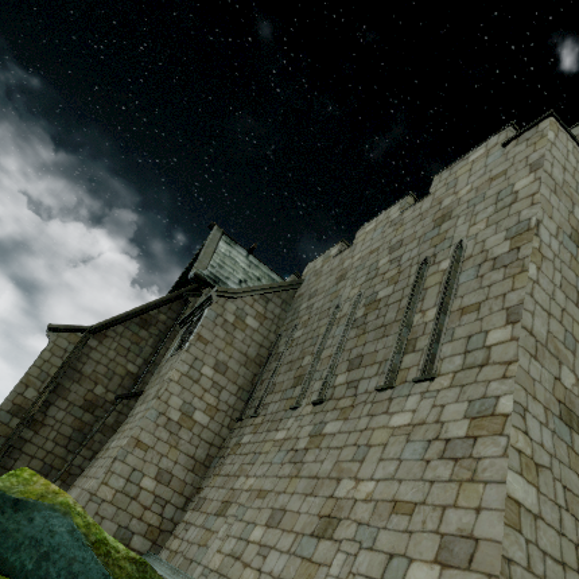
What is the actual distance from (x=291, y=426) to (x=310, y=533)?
3748 millimetres

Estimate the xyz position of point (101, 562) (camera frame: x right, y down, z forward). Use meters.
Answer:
(-3.15, 4.58, 6.54)

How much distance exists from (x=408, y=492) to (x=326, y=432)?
3054 mm

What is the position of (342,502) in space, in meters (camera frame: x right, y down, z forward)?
(0.84, 3.44, 6.63)

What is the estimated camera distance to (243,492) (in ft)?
30.7

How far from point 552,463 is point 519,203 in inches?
206

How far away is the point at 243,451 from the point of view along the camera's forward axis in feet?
36.7

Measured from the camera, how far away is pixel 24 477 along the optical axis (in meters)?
7.31

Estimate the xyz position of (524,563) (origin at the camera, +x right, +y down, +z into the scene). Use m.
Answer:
(2.44, 2.87, 4.37)

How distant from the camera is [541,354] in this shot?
269 inches

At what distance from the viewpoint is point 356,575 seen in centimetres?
528

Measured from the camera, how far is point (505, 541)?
4389mm

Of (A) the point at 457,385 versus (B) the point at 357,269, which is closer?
(A) the point at 457,385

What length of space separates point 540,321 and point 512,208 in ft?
9.43

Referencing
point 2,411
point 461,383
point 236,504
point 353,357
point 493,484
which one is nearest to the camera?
point 493,484

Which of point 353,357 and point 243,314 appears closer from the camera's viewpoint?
point 353,357

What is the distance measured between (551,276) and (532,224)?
1046 mm

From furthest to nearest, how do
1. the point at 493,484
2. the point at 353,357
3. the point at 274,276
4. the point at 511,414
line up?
the point at 274,276
the point at 353,357
the point at 511,414
the point at 493,484

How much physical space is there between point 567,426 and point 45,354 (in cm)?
1513

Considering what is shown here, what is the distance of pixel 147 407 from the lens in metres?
13.0

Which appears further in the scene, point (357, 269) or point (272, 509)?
point (357, 269)

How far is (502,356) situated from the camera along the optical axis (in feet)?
22.0

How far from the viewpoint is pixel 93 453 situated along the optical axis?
14.0 metres
